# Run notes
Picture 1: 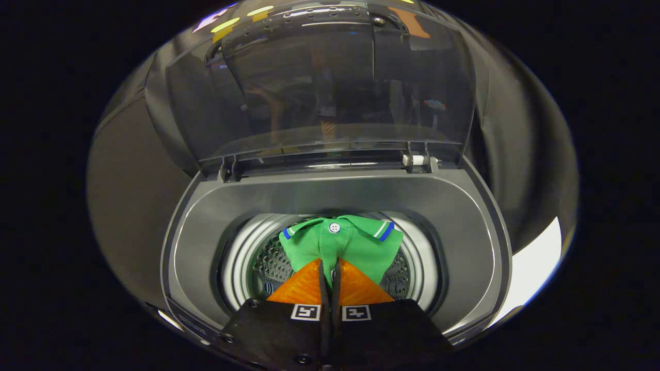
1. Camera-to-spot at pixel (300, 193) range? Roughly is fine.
17 centimetres
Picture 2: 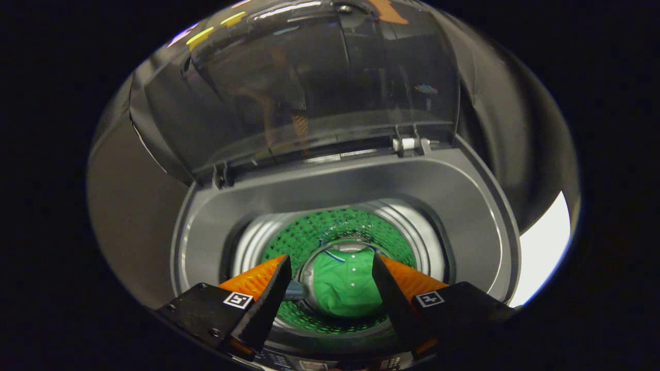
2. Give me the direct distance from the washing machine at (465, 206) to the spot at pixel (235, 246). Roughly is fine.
27 centimetres
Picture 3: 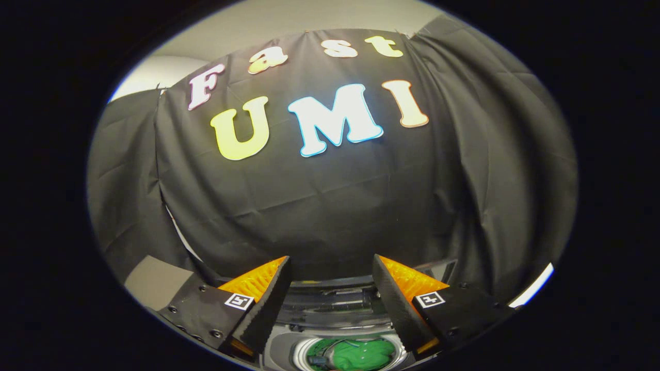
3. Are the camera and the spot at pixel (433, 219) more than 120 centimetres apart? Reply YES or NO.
NO
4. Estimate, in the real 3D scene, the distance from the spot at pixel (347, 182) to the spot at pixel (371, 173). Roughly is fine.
11 centimetres
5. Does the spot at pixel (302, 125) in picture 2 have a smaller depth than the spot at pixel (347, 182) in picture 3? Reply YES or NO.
YES
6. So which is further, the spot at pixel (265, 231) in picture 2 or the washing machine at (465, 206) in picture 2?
The spot at pixel (265, 231) in picture 2
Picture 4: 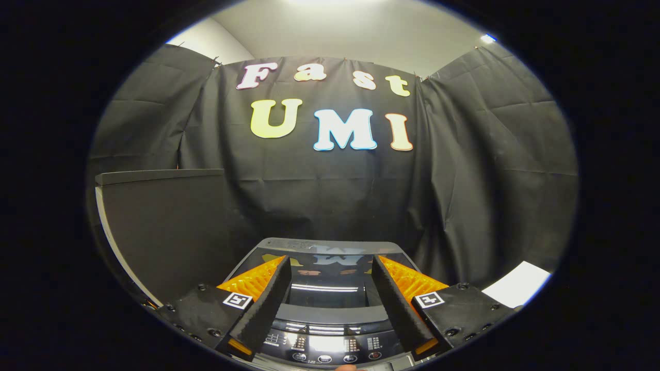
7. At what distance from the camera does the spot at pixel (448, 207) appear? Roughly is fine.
73 centimetres
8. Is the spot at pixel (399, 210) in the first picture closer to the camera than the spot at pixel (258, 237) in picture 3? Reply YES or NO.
YES
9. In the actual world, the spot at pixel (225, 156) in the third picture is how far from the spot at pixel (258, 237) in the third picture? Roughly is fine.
47 centimetres
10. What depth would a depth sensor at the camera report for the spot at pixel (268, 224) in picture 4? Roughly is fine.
86 centimetres
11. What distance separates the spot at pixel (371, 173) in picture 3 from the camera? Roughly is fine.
67 centimetres
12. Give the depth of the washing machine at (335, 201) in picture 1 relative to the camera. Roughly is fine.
18 centimetres
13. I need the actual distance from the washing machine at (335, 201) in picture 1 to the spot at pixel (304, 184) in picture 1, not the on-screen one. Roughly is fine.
4 centimetres
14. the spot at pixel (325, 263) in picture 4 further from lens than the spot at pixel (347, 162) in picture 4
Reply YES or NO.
NO
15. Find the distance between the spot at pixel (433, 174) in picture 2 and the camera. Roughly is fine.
14 centimetres
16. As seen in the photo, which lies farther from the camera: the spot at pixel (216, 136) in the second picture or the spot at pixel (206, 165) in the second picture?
The spot at pixel (206, 165) in the second picture
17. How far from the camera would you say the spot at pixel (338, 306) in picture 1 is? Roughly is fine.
7 centimetres
